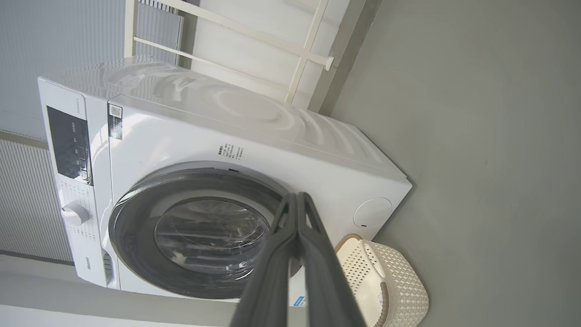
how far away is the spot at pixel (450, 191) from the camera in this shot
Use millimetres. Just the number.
454
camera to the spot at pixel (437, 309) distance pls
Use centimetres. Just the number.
42.1
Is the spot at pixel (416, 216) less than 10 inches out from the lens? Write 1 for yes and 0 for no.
0
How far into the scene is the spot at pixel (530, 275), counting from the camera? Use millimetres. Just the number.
302
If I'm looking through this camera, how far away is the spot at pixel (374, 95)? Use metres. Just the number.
0.822
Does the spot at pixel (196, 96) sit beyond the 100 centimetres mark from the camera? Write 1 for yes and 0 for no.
0
